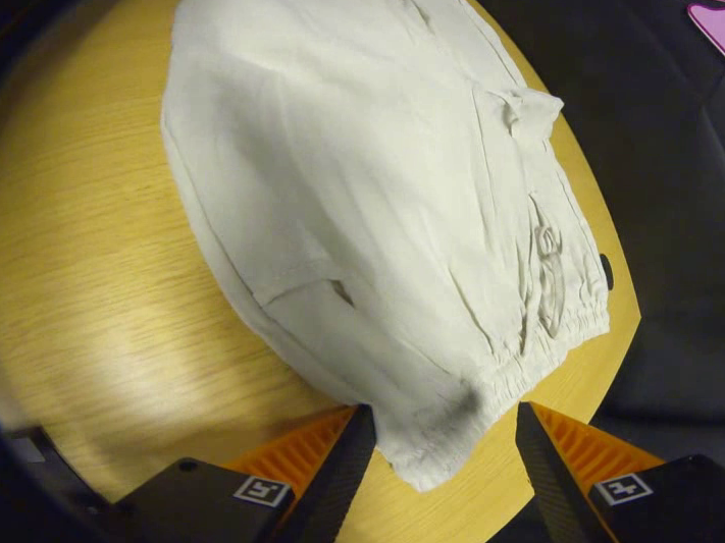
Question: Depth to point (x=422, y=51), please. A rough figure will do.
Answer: 0.22 m

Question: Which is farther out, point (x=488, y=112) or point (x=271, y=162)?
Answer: point (x=488, y=112)

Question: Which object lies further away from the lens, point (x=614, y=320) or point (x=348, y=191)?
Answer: point (x=614, y=320)

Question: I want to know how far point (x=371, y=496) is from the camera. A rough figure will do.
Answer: 0.14 m

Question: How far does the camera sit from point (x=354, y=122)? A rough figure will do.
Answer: 0.16 m

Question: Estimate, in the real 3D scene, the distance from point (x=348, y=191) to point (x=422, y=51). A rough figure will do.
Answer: 0.19 m

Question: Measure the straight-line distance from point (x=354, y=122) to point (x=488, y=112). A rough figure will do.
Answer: 0.14 m

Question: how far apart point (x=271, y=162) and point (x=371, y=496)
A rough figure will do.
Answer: 0.20 m

